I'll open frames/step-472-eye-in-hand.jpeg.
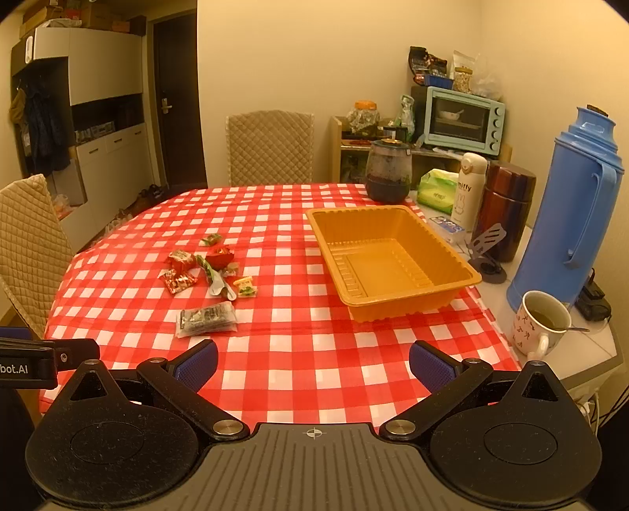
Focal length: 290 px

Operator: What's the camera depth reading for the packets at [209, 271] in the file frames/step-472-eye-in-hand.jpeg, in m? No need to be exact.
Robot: 0.45m
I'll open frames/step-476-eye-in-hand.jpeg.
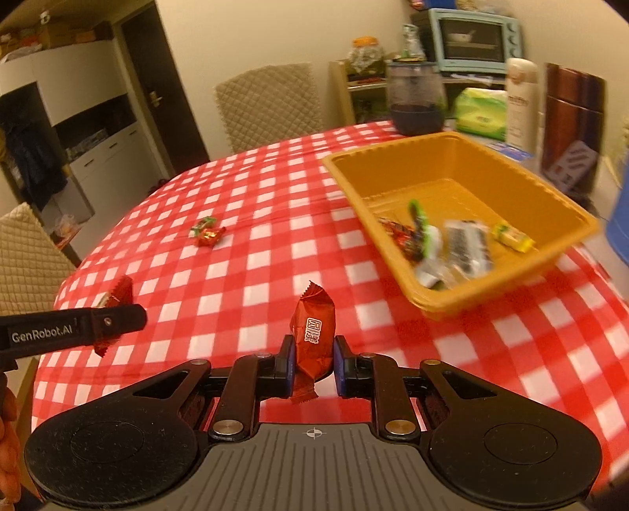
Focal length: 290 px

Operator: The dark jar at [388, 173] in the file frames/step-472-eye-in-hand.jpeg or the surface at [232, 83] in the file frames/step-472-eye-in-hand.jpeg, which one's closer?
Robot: the dark jar at [388, 173] in the file frames/step-472-eye-in-hand.jpeg
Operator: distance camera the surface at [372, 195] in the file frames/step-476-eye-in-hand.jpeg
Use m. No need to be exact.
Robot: 0.39m
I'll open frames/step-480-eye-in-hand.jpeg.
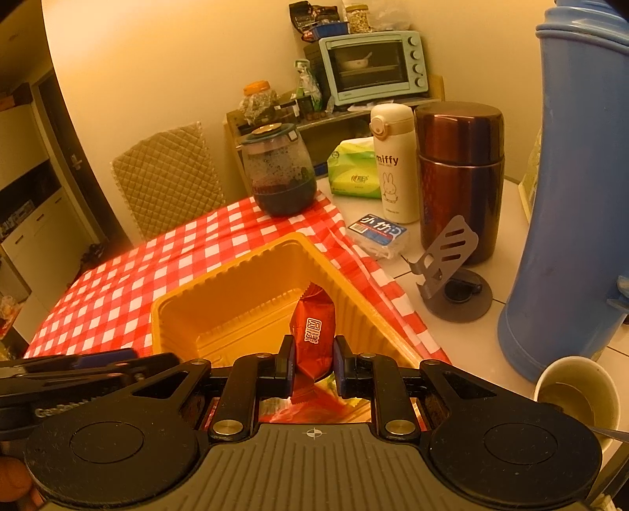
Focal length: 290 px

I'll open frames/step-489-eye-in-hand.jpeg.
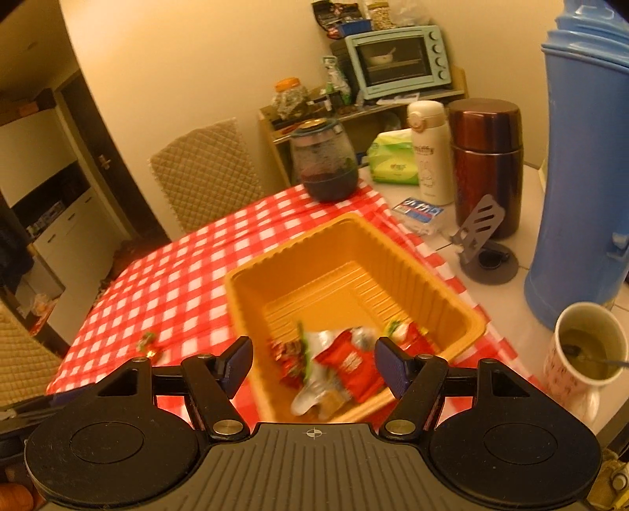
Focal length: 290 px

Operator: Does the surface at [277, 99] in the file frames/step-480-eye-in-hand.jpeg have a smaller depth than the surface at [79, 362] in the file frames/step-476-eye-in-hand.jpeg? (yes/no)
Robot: no
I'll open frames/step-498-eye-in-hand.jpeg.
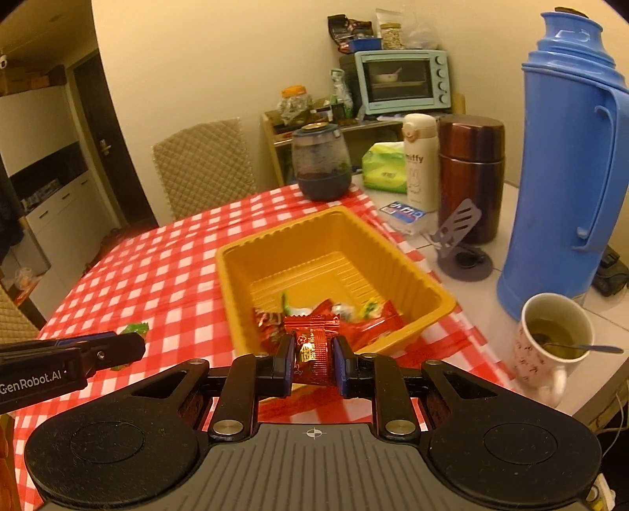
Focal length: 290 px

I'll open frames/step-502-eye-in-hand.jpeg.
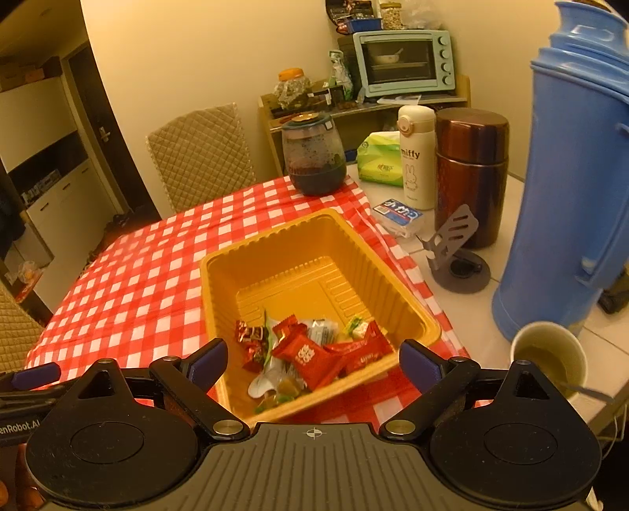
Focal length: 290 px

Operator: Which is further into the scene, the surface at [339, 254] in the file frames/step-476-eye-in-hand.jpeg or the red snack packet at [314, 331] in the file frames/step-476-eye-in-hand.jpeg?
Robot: the surface at [339, 254] in the file frames/step-476-eye-in-hand.jpeg
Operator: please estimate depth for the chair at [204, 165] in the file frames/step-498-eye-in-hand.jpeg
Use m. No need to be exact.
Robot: 1.18m
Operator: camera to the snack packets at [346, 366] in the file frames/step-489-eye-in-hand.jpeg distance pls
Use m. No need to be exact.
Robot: 0.27m
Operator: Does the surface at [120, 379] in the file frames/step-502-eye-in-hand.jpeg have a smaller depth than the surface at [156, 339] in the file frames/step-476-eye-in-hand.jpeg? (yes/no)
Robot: yes
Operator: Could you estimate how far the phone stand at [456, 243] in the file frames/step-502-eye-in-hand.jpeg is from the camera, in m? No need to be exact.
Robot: 0.33m
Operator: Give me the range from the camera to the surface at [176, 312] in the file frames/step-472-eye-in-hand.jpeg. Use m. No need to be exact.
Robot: 0.41m
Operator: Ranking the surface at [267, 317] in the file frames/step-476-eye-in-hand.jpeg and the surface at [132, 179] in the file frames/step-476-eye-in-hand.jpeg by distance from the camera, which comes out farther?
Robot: the surface at [132, 179] in the file frames/step-476-eye-in-hand.jpeg
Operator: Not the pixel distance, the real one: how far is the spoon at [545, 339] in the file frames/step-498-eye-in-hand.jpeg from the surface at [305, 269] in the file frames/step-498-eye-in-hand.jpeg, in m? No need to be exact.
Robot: 0.35m
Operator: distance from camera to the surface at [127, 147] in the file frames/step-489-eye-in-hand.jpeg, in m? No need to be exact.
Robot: 1.19m
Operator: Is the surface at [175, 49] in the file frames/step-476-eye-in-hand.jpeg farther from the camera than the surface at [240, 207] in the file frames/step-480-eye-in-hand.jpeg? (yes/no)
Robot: yes
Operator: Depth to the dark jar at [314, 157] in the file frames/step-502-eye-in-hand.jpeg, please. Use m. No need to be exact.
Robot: 0.55m
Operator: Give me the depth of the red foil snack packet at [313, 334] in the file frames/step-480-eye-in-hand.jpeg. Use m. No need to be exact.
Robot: 0.13m
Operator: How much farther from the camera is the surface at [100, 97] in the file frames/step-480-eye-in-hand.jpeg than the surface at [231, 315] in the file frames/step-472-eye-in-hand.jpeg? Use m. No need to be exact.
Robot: 0.54m
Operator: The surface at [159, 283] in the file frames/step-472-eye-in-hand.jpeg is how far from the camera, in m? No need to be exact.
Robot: 0.47m
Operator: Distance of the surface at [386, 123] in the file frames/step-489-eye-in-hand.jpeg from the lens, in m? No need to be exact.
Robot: 1.13m
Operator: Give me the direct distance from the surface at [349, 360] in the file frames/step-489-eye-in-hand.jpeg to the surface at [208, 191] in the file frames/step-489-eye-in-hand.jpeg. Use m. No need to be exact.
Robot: 1.15m
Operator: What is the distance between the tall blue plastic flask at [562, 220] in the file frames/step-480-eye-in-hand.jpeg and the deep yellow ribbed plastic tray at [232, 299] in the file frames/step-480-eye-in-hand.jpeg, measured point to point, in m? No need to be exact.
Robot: 0.36m
